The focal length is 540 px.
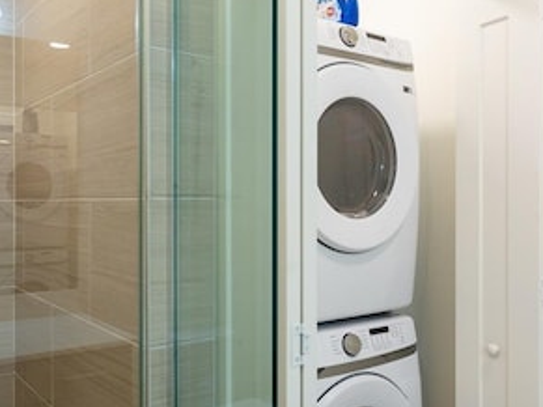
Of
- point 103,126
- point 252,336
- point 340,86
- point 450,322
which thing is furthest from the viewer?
point 450,322

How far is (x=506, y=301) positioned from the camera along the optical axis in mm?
1565

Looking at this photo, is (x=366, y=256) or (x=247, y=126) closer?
(x=247, y=126)

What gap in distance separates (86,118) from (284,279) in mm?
692

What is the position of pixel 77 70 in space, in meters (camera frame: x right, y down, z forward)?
(-0.45, -0.31, 1.22)

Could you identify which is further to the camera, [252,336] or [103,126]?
[103,126]

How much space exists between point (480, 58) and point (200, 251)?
119 centimetres

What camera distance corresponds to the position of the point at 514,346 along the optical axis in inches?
60.9

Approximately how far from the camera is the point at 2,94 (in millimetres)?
1559

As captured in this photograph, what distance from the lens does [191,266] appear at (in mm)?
852

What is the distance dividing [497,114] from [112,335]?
1209 mm

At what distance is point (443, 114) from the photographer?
78.0 inches

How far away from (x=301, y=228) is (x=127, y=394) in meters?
0.54

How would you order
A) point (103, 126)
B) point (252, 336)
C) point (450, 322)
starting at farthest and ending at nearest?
point (450, 322), point (103, 126), point (252, 336)

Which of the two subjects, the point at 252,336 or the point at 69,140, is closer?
the point at 252,336

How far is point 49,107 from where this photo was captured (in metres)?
1.37

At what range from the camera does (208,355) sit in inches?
32.3

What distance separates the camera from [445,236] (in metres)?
1.97

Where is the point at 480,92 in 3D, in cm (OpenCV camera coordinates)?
(60, -32, 164)

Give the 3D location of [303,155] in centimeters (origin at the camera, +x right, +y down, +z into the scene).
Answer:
(4, -6, 72)

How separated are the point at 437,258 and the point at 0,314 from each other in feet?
4.81

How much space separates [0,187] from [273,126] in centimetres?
115

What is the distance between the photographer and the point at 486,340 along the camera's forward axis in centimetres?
162
